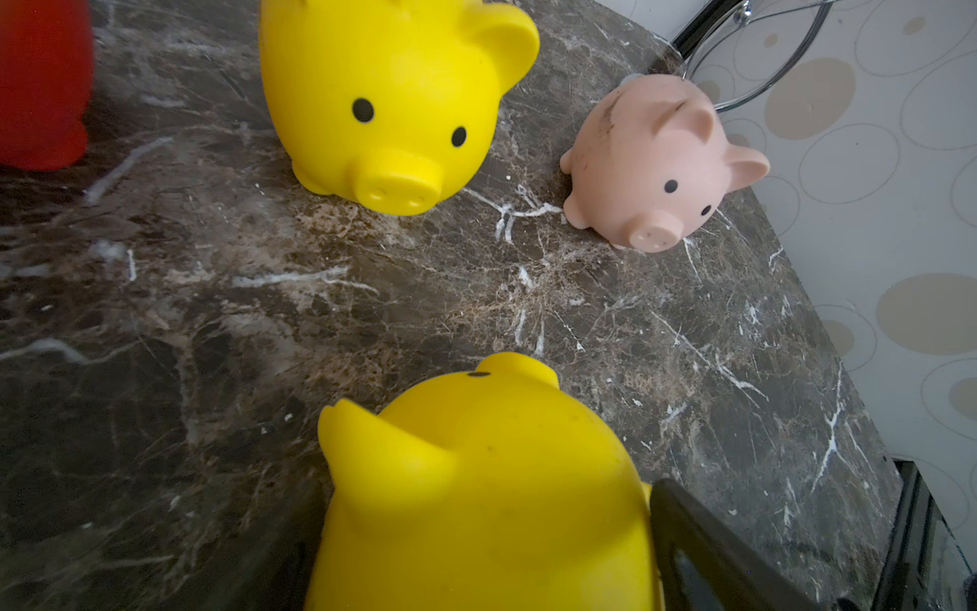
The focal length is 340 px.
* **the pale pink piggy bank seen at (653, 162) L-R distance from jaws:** Right 10.4 cm
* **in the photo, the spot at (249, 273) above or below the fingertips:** Above
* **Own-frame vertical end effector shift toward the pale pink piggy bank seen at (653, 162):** Up
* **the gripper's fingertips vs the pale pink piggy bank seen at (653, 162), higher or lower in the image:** Lower
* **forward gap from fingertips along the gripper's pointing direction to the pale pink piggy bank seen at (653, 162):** 16.3 cm
